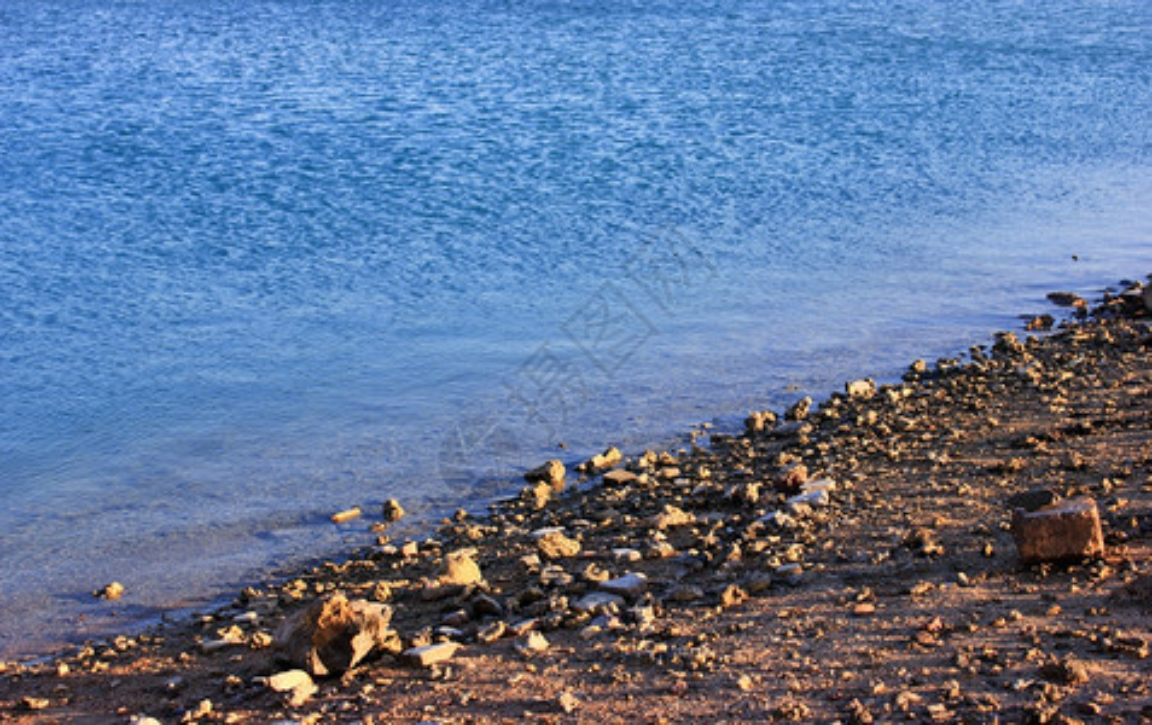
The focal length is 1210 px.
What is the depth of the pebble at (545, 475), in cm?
772.7
